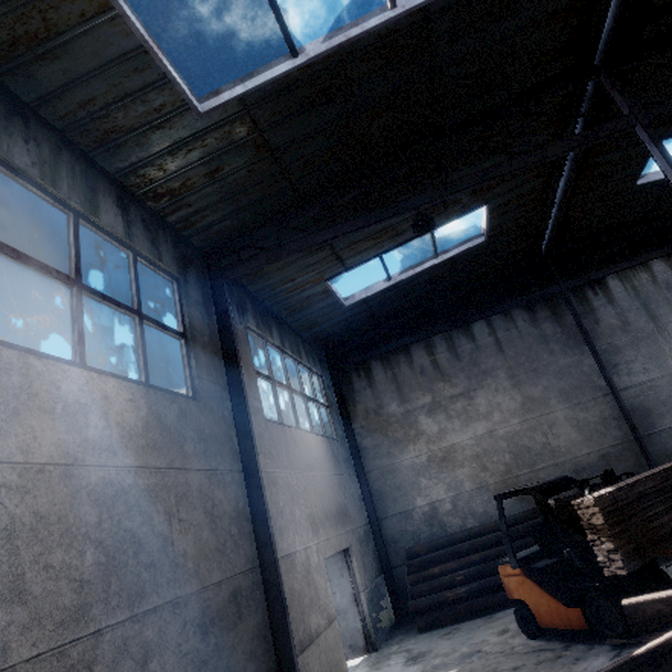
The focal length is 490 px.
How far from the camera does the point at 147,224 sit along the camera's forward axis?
739 centimetres

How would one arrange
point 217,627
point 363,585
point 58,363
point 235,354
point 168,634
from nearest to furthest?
point 58,363 < point 168,634 < point 217,627 < point 235,354 < point 363,585

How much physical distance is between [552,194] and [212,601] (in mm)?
11627

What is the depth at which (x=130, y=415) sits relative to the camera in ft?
18.5

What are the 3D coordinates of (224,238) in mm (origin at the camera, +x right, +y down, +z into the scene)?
(-2064, -1868, 9088)

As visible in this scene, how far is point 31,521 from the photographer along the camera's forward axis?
13.4 ft

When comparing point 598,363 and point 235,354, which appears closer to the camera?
point 235,354

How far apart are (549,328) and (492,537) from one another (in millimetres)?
6454

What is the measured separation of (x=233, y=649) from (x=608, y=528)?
506 centimetres

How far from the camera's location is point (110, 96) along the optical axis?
5.78 m

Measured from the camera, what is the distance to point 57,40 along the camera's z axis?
16.4 feet

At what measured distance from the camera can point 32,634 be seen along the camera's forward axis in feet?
12.6

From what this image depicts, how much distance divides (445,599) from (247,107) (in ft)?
37.3

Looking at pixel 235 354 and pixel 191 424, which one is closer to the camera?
pixel 191 424

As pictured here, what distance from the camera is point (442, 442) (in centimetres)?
1510

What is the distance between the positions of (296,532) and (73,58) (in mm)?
7980

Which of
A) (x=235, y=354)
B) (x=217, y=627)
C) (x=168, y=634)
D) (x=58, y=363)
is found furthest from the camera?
(x=235, y=354)

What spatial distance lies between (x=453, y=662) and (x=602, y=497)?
14.9 feet

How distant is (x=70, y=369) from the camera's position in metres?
4.97

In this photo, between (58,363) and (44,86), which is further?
(44,86)

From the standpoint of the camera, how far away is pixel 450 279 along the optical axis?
1499 cm

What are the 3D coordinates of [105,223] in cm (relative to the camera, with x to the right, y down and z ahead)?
(-296, -149, 633)

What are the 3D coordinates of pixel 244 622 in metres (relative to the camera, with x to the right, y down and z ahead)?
(-1.13, 3.56, 6.63)
